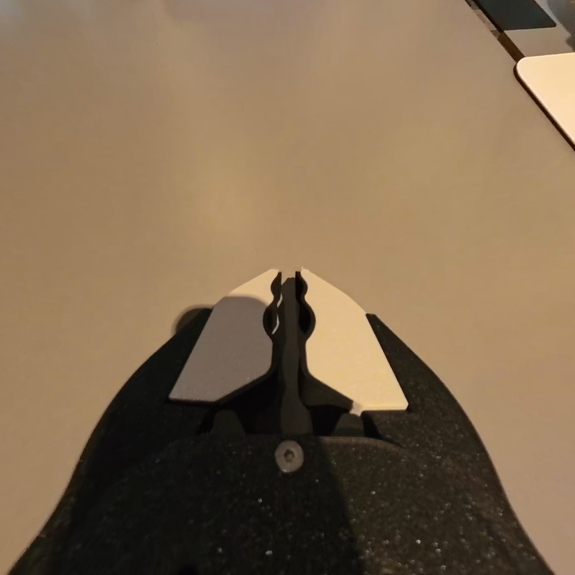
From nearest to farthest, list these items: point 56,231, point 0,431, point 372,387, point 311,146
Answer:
point 372,387, point 0,431, point 56,231, point 311,146

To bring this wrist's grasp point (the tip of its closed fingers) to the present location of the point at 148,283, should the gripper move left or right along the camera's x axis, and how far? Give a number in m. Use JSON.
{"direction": "left", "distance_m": 0.087}

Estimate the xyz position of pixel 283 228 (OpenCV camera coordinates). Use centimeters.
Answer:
(-0.3, -4.3, 17.6)

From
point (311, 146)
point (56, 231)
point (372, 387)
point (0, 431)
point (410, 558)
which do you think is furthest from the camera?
point (311, 146)

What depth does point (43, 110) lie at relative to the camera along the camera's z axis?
182mm

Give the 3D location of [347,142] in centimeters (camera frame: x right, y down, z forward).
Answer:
(5.2, -12.5, 20.9)

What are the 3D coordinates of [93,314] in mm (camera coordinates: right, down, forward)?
(-114, 16, 142)

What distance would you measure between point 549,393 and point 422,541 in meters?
0.196

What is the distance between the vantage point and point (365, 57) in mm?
247

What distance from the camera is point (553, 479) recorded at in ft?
0.471

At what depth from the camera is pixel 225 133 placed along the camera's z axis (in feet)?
0.643

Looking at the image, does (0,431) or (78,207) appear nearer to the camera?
(0,431)

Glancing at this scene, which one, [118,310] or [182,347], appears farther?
[118,310]

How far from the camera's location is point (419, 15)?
0.926 ft

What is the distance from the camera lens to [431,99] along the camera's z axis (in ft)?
0.783

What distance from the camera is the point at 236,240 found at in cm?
16.9

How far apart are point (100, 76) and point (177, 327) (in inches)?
8.75

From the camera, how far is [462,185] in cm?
20.9

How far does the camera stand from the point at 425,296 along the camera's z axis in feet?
0.563

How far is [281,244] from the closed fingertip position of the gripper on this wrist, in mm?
35

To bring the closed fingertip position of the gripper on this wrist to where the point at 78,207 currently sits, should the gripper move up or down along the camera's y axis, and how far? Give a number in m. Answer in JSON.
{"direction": "up", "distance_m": 0.043}

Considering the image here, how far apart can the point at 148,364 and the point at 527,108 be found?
403 mm

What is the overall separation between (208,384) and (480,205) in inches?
9.85

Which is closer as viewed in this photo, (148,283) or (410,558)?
(410,558)

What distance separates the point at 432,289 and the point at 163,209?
7.87 inches

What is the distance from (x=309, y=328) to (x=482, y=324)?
0.151 metres

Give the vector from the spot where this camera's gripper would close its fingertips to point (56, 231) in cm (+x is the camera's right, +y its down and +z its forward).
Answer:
(-14.8, -2.5, 1.2)
